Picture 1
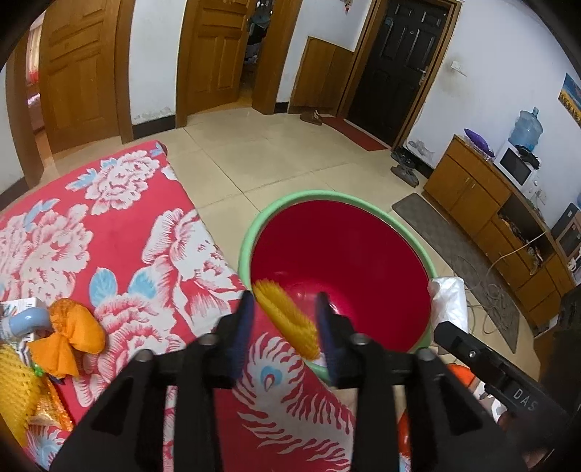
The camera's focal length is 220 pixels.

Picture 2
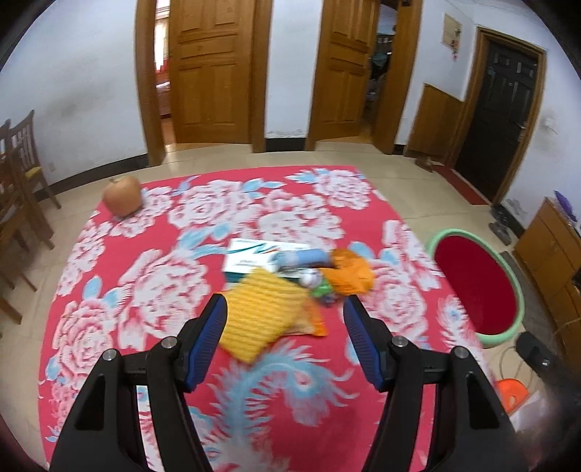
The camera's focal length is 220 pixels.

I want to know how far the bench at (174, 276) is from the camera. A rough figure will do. 0.2 metres
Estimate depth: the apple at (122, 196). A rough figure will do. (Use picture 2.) 0.3 metres
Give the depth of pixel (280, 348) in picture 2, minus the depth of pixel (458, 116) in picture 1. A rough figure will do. -1.2 metres
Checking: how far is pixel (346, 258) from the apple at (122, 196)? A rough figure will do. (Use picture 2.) 0.3 metres
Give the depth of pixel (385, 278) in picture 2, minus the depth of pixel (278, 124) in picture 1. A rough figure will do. -1.6 metres
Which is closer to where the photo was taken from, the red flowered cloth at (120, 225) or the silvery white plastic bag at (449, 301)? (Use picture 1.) The silvery white plastic bag
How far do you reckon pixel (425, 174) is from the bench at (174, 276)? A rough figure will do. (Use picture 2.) 2.3 metres
